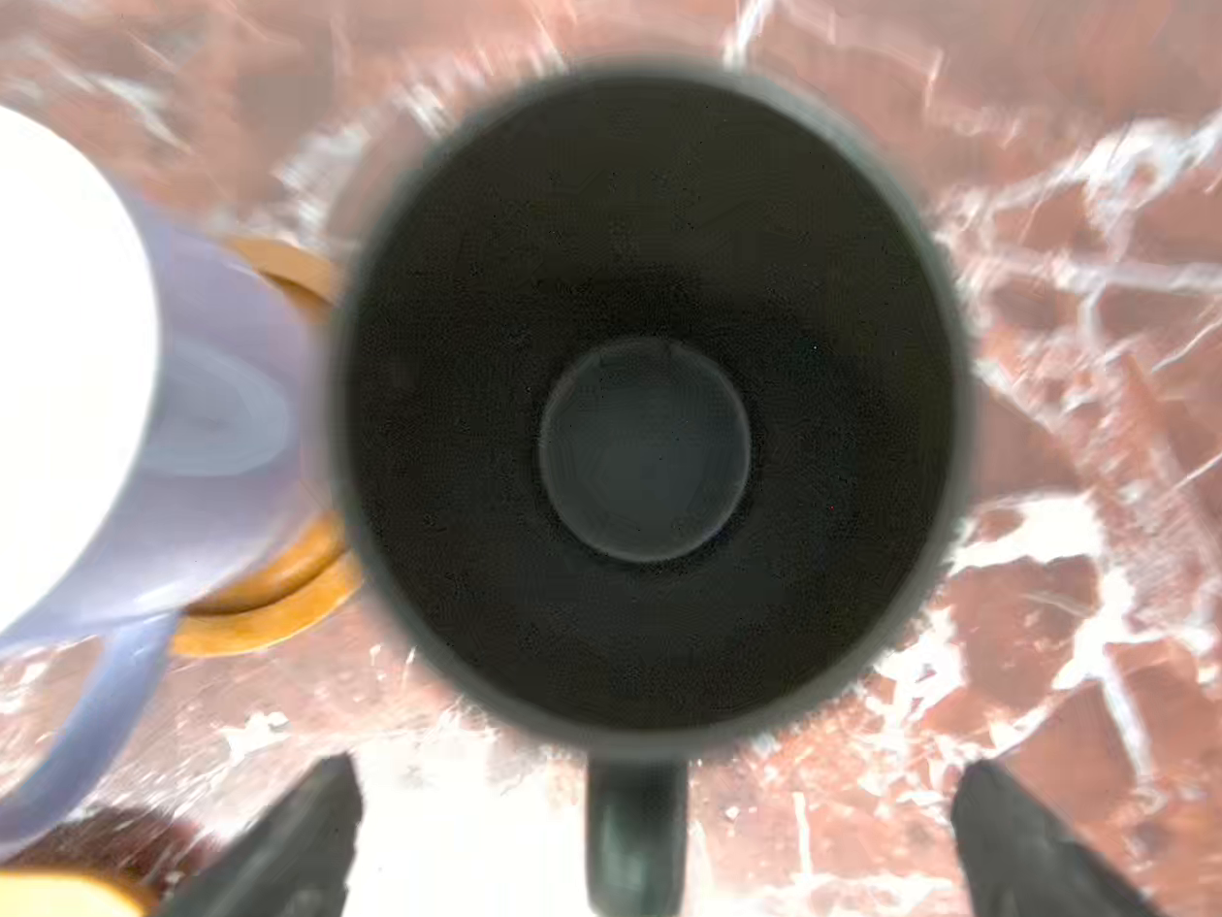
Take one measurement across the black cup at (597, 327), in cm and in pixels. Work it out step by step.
Real size ≈ 8.8 cm
Edge pixels: (462, 129), (841, 687)
Size in the image = √((841 - 462)² + (687 - 129)²) = 675 px
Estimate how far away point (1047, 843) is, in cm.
7.4
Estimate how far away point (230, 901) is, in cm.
6.8
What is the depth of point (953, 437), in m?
0.09
